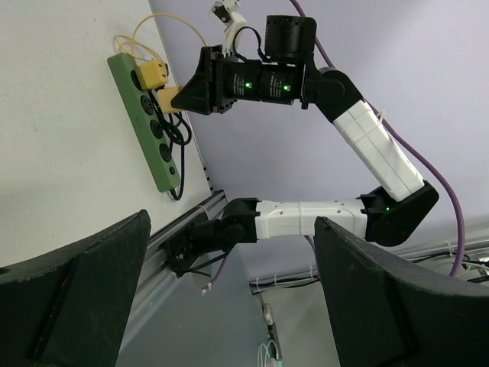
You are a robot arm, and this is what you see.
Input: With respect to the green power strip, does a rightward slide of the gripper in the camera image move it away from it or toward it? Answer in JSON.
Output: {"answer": "away from it"}
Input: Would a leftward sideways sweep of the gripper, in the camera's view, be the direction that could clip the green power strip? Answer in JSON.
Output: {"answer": "yes"}
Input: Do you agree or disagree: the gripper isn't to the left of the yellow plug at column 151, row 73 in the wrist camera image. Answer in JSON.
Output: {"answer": "agree"}
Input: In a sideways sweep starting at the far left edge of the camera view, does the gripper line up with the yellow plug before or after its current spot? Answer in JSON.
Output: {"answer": "before"}
